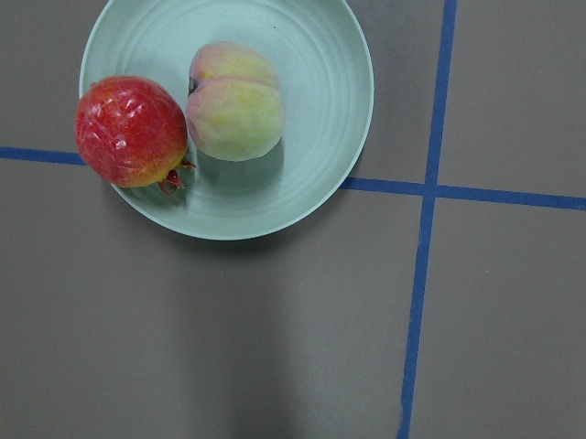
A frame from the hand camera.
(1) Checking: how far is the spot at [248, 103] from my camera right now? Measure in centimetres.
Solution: Close to 27.7 centimetres.
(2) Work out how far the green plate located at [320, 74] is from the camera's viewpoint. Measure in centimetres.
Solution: Around 34.6 centimetres.
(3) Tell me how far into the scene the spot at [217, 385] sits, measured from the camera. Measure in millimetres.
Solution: I'd say 370 millimetres.
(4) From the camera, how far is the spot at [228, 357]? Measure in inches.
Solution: The spot at [228, 357] sits about 14.5 inches away.
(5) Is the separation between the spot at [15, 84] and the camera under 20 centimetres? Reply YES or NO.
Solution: NO.
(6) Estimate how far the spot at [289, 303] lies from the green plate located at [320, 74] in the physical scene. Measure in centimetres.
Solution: About 19.4 centimetres.
